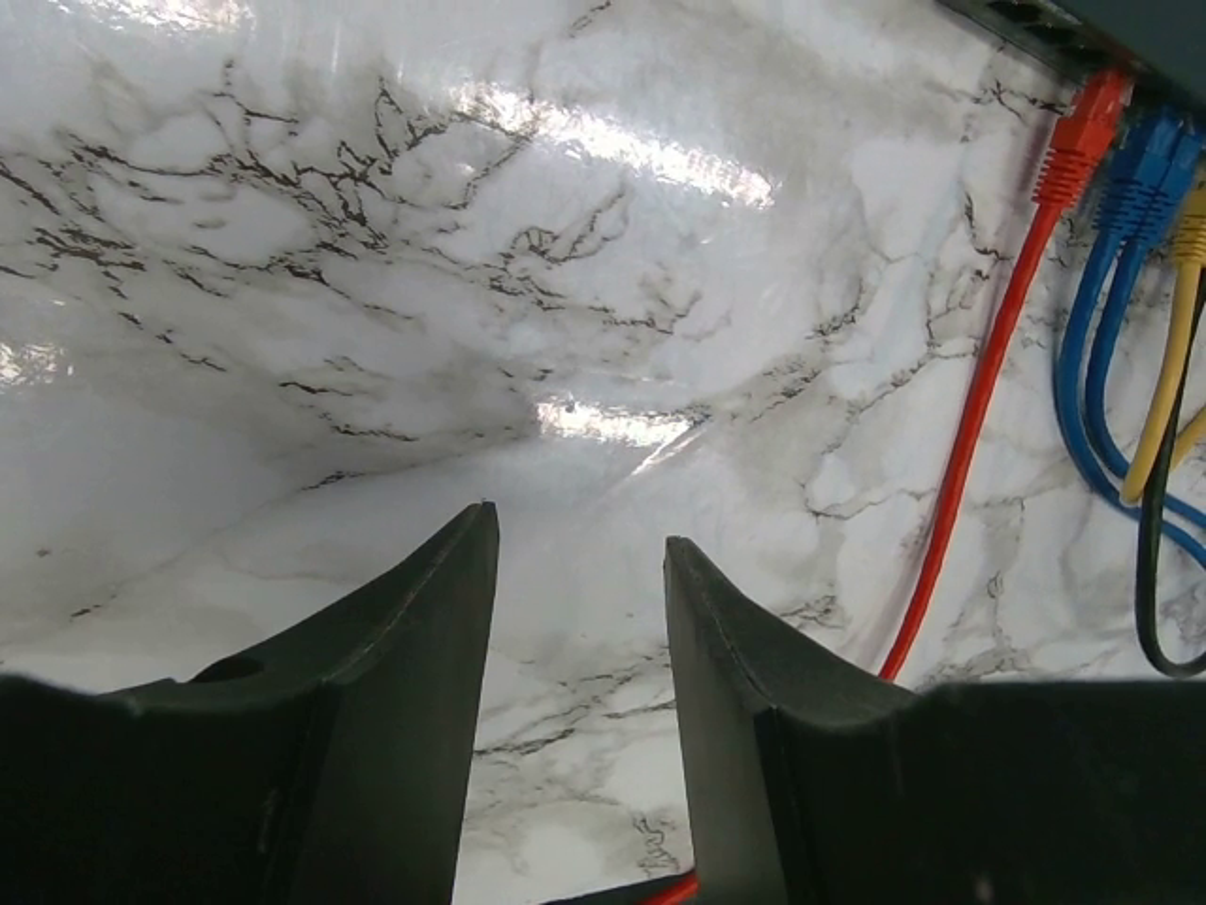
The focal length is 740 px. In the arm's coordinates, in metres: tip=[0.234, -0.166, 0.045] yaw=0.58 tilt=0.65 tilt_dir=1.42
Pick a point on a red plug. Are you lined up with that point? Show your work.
Red plug: pixel (1076, 140)
Going straight down, the gripper lands at: (519, 492)
Error right in the picture ≈ 0.153 m
Error up in the picture ≈ 0.077 m
Picture right, in the arm's axes = (cos(yaw), sin(yaw)) = (cos(0.58), sin(0.58)) = (0.836, 0.548)
Picture up, in the arm's axes = (-sin(yaw), cos(yaw)) = (-0.548, 0.836)
Move = error right × picture right + error up × picture up = 0.153 × (0.836, 0.548) + 0.077 × (-0.548, 0.836) = (0.086, 0.148) m
New position = tip + move = (0.234, -0.166) + (0.086, 0.148) = (0.320, -0.018) m
Length of the move = √(0.086² + 0.148²) = 0.171 m
Lined up (within 0.02 m)? 0.171 ≥ 0.02, so no
